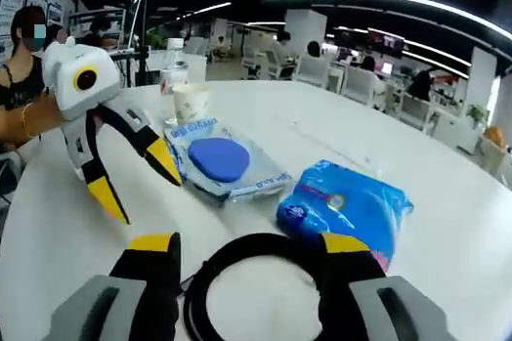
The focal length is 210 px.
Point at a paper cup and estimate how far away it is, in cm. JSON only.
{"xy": [191, 96], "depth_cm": 34.9}
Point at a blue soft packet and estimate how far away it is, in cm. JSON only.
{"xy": [334, 198], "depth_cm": 19.1}
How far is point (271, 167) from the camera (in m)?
0.278
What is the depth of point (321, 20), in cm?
403.2
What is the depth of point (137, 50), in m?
0.804
